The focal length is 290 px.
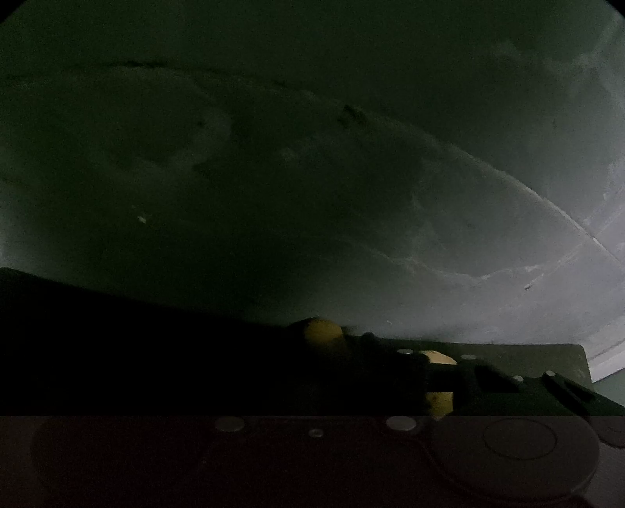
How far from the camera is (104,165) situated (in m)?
0.09

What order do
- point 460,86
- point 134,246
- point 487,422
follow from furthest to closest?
1. point 134,246
2. point 460,86
3. point 487,422

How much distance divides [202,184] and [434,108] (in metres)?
0.09

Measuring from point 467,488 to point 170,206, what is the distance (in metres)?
0.13

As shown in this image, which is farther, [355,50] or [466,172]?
[466,172]

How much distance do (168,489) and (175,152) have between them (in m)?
0.10

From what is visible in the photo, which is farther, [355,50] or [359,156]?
[359,156]

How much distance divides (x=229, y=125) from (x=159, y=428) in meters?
0.09

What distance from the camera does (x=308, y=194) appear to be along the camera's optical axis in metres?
0.11

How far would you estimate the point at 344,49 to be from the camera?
2.61 inches

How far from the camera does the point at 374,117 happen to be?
0.08 metres

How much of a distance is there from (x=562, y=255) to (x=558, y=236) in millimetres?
29

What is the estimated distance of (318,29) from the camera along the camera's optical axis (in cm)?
6.1

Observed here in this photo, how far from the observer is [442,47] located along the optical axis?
0.207ft

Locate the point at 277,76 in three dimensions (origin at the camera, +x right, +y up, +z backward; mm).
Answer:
(-11, 56, -73)

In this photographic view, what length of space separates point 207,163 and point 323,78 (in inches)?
1.95

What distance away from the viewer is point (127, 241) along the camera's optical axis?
0.12 metres

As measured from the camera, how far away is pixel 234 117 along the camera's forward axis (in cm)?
8.3

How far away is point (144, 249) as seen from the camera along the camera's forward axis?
12.3 cm

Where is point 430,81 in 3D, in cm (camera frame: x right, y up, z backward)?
(3.6, 5.8, -7.3)

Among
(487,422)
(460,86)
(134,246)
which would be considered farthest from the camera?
(134,246)

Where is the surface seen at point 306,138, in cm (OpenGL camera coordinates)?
(-0.3, 4.2, -9.0)

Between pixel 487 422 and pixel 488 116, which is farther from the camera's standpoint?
pixel 488 116
